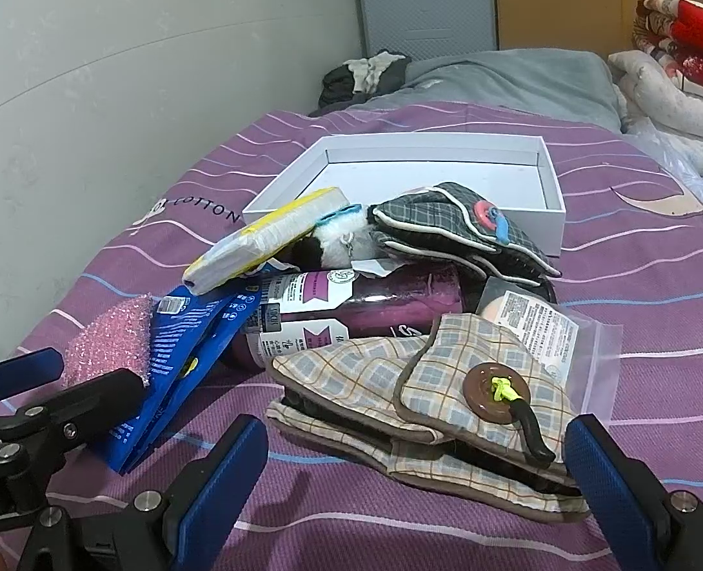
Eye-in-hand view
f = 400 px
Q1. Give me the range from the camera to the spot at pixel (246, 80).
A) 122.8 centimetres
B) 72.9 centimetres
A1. B

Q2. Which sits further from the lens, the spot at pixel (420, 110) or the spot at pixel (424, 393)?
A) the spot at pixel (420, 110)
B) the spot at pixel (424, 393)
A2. A

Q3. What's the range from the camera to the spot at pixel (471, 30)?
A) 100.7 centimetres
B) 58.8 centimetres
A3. A

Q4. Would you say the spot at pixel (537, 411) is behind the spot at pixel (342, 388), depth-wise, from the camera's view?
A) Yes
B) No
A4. B

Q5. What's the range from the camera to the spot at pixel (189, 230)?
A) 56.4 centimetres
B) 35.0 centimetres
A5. B

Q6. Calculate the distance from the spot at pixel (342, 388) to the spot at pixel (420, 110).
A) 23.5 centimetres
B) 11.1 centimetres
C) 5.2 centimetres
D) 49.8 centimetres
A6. D

